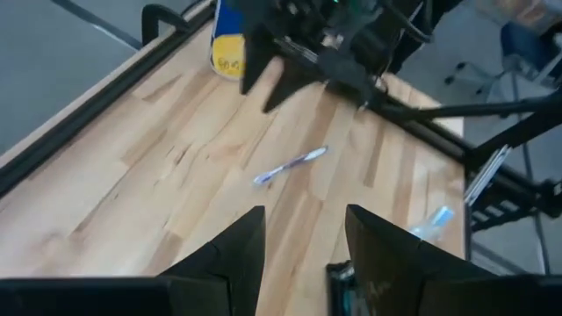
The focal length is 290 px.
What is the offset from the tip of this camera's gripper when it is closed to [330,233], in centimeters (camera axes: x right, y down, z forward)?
(7.4, 10.7, 38.8)

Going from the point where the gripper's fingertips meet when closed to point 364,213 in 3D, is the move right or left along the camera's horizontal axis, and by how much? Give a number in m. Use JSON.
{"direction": "right", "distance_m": 0.018}

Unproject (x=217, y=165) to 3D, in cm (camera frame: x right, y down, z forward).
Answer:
(-11.2, 0.8, 48.6)

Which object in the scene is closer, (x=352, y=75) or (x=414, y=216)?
(x=352, y=75)

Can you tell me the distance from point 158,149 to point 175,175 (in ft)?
0.177

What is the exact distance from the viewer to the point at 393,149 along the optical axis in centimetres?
66.1

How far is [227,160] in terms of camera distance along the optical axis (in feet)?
1.635

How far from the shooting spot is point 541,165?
2.439m

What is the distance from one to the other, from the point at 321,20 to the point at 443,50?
325.4 centimetres

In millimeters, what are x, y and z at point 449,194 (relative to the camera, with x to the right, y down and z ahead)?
(384, 78, 652)

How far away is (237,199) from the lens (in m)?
0.468

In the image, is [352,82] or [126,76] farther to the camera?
[126,76]

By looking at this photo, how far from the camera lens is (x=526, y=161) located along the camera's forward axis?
7.828 feet

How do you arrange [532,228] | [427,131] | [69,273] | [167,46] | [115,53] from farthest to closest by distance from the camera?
[532,228]
[115,53]
[427,131]
[167,46]
[69,273]

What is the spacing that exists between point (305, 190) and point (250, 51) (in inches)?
11.09

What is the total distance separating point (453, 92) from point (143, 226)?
9.420 feet

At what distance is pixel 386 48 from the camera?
594mm

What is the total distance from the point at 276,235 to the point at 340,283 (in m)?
0.123

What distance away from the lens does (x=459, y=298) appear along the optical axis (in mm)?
49

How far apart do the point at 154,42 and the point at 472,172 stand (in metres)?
0.790

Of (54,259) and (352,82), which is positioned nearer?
(352,82)

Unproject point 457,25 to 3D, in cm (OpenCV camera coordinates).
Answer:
(208.8, -161.9, 335.0)

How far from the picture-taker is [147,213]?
16.14 inches

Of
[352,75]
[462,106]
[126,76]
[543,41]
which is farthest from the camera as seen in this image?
[543,41]

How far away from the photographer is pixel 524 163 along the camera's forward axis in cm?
236.0

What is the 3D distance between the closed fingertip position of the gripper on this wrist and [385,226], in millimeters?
33

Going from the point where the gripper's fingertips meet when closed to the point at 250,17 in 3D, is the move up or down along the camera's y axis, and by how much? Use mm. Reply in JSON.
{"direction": "up", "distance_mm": 171}
